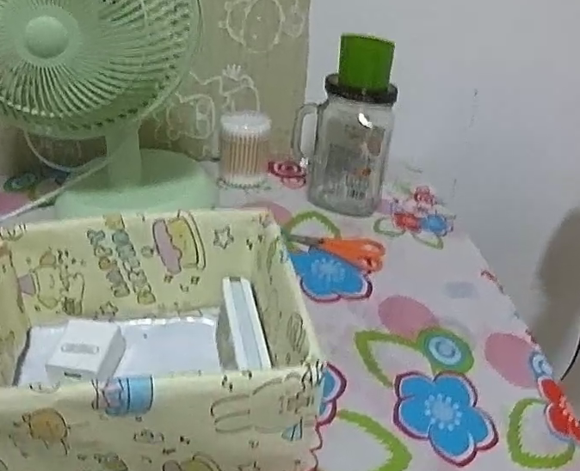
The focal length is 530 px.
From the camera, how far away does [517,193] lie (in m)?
0.760

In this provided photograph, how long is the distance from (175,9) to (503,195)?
56.7 centimetres

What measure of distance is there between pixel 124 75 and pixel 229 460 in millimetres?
284

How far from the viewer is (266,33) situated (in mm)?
589

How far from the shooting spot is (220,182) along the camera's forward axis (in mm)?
599

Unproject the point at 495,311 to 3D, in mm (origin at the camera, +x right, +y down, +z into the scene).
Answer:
(189, 59, 460)

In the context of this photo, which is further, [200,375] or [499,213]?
[499,213]

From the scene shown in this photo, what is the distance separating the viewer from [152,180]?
0.546 m

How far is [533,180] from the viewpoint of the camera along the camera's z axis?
0.751m

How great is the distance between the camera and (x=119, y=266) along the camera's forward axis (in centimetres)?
35.0

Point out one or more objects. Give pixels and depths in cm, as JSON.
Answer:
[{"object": "green-lidded jar", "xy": [354, 142], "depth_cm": 51.8}, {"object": "yellow patterned box", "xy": [135, 440], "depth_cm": 23.6}, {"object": "green desk fan", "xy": [65, 49], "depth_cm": 35.3}, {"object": "white charger", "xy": [82, 353], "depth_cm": 31.6}, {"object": "cotton-swab tub", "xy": [244, 146], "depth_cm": 57.1}]

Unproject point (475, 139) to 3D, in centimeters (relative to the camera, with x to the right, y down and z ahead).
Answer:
(25.6, -14.4, 70.3)

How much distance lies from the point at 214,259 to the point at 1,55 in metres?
0.231

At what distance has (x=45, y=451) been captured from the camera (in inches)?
8.96

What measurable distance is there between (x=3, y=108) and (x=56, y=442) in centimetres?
30.5

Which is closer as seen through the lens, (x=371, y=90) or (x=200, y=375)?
(x=200, y=375)

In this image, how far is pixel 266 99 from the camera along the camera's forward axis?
63.2 cm
